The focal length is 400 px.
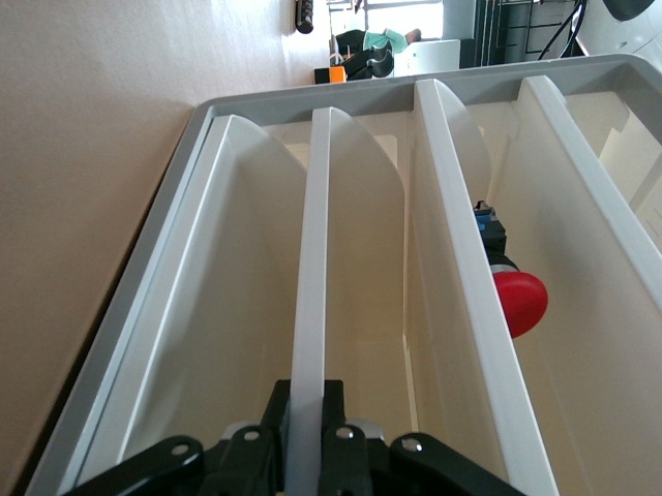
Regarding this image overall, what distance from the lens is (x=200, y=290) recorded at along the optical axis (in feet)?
0.69

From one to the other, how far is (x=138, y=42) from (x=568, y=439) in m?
0.31

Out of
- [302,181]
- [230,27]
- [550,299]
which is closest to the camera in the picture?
[550,299]

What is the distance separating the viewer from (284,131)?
0.28 m

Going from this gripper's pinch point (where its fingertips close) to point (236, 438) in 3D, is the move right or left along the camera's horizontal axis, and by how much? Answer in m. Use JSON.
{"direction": "left", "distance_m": 0.018}

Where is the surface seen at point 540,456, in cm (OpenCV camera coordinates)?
(5.6, 5.6, 10.8)

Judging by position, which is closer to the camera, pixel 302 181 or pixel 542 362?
pixel 542 362

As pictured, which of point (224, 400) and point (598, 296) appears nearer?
point (598, 296)

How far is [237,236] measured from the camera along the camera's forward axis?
27.2 centimetres

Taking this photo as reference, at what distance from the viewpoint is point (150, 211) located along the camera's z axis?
0.20 m

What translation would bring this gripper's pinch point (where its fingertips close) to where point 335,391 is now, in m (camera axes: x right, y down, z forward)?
(0.011, -0.011, -0.016)

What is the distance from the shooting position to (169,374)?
0.559 ft

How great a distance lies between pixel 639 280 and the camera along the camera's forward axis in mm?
148

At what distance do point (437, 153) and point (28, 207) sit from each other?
0.17 meters

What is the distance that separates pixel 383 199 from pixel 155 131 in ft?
0.54

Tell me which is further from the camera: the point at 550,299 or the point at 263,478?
the point at 550,299

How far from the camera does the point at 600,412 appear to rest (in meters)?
0.18

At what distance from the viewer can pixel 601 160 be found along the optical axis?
0.28 metres

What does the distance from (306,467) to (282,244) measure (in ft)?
0.77

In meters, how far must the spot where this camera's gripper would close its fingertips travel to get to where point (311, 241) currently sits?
0.07

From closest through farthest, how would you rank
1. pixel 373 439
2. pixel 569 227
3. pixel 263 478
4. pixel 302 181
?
pixel 263 478 < pixel 373 439 < pixel 569 227 < pixel 302 181

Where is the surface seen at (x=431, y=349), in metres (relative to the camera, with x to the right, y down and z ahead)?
(0.056, 0.056, 0.229)

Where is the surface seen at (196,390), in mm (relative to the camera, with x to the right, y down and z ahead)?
(-68, 68, 196)

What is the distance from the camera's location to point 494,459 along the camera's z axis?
4.59 inches

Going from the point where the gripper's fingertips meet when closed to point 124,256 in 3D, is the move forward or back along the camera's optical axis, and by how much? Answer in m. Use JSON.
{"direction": "forward", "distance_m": 0.023}

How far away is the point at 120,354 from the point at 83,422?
2.6 cm

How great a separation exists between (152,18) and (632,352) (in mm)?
282
